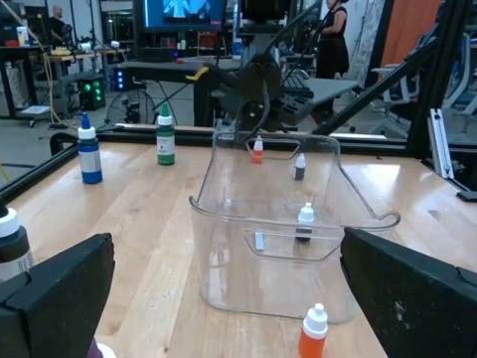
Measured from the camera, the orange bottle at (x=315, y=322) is 23.3 centimeters away.
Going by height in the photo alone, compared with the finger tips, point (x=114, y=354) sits lower.
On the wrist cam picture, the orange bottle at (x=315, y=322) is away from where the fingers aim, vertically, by 12.1 centimeters down.
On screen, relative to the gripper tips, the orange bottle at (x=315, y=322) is lower.
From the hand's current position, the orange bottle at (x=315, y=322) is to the right.
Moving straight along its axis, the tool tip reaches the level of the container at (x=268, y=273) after 14.0 centimeters.
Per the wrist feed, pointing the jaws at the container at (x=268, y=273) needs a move down.
